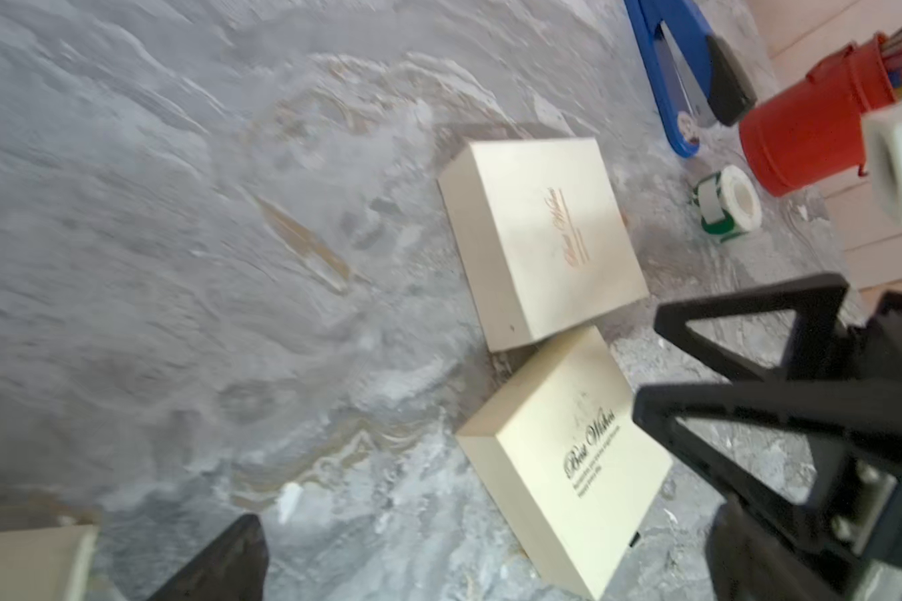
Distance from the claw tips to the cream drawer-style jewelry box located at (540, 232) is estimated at 5.6 inches.
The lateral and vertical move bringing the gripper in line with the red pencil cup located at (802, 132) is 11.0 inches right and 0.5 inches up.
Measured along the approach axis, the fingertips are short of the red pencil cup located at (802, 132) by 13.5 inches.
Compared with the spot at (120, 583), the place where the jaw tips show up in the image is higher.
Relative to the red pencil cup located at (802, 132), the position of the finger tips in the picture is lower.
